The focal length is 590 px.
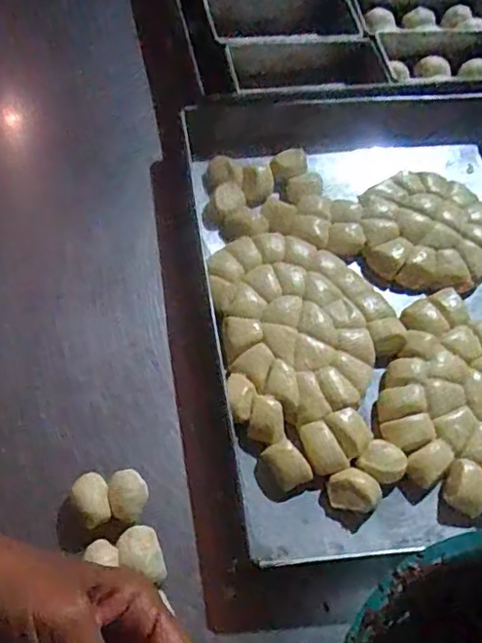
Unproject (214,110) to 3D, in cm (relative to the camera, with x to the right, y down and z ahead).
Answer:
(-3.5, -24.7, 72.2)

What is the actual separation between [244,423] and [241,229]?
230mm

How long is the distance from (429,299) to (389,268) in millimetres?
54

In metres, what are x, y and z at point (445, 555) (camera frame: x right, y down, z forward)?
(0.140, 0.164, 0.422)

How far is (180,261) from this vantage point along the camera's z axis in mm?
929

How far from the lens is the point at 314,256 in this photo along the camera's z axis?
67.1 centimetres

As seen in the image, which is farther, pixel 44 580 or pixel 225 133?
pixel 225 133

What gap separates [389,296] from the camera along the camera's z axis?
2.203ft

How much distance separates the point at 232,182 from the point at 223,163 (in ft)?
0.091

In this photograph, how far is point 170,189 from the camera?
95.9 centimetres

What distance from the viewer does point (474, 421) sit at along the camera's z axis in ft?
1.948

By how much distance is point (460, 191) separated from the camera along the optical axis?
739mm

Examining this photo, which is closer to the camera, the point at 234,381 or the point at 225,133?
the point at 234,381

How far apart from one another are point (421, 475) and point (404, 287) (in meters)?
0.209

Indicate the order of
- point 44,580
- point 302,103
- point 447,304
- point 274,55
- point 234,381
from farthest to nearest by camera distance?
point 274,55 → point 302,103 → point 447,304 → point 234,381 → point 44,580

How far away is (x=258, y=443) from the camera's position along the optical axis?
55.7 centimetres

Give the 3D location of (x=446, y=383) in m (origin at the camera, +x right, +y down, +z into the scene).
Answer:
(0.198, 0.063, 0.608)

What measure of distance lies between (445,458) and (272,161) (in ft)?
1.262

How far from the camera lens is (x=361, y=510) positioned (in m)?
0.542

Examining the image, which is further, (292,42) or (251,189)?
(292,42)

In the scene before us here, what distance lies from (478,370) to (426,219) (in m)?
0.186

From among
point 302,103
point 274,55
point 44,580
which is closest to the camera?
point 44,580

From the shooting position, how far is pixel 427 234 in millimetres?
701
